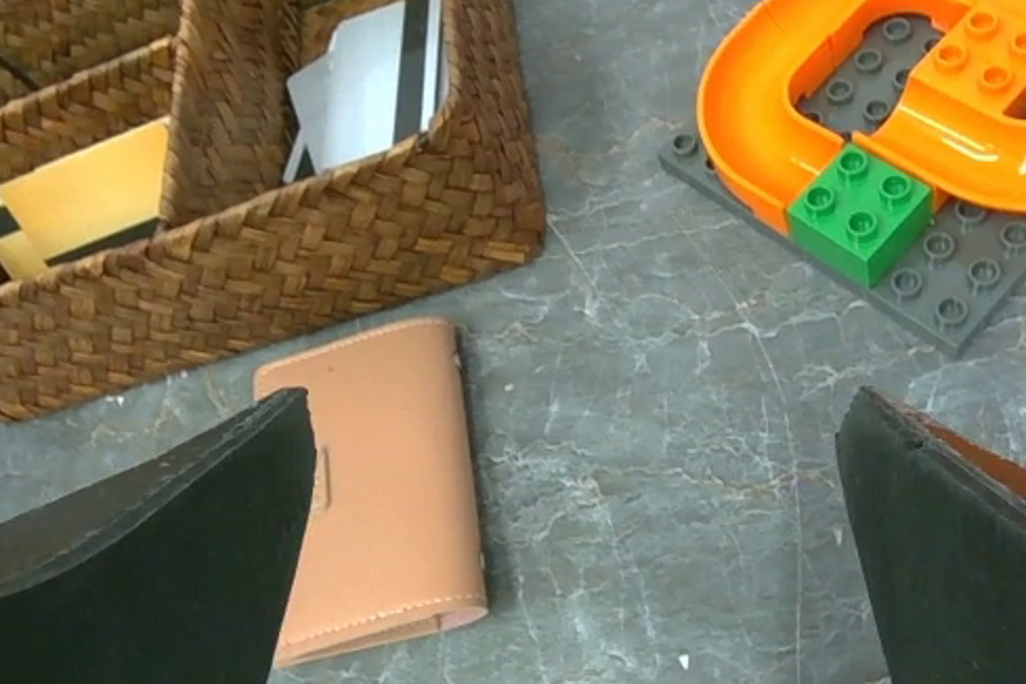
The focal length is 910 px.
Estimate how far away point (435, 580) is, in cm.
27.2
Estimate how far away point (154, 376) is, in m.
0.370
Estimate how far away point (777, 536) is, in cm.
26.9
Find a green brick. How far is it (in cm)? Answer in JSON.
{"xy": [859, 215], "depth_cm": 27.2}
